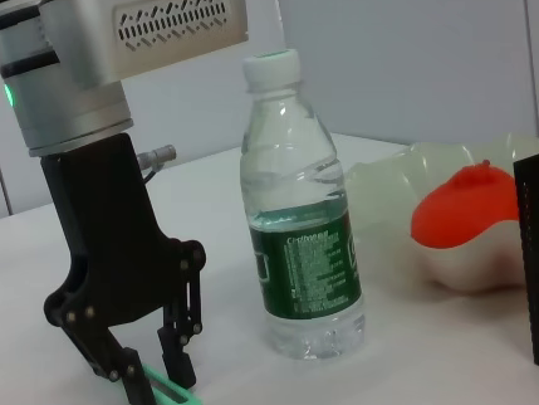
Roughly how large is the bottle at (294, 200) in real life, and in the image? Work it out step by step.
Physical size: about 17.6 cm
Edge pixels: (273, 53), (318, 358)
Apparent size = sqrt((318 - 273)^2 + (358 - 53)^2) = 308 px
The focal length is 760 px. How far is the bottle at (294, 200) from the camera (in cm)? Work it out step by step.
Distance = focal length * physical size / apparent size = 760 * 17.6 / 308 = 43.4 cm
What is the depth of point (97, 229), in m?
0.370
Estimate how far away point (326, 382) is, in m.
0.417
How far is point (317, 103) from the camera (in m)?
1.010
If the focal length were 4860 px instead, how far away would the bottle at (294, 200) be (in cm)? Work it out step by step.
Distance = focal length * physical size / apparent size = 4860 * 17.6 / 308 = 277.7 cm
